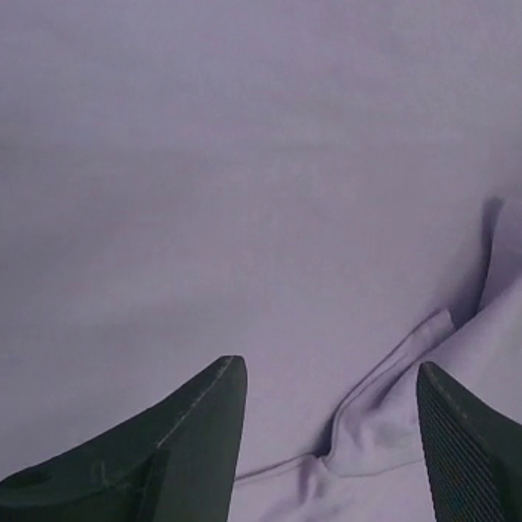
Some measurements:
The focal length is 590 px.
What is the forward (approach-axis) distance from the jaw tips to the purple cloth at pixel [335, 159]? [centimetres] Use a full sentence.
The gripper's remaining advance to be level with the purple cloth at pixel [335, 159] is 12 centimetres.

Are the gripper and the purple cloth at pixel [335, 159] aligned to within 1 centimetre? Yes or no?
No.

